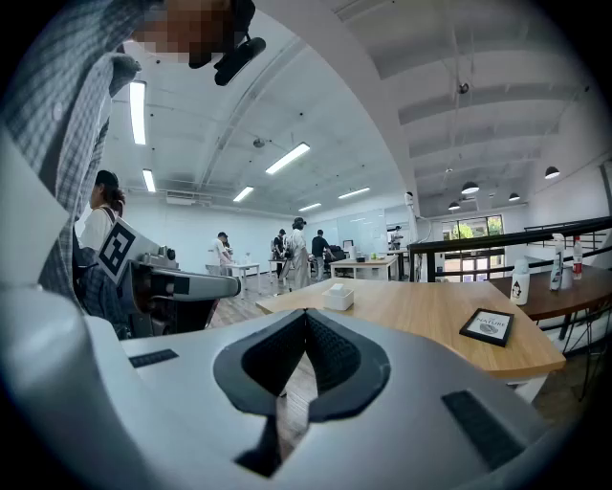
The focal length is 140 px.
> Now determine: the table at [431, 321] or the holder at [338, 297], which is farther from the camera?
the holder
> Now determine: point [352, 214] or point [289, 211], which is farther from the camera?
point [289, 211]
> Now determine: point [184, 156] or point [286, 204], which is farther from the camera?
point [286, 204]
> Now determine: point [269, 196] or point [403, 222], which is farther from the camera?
point [269, 196]
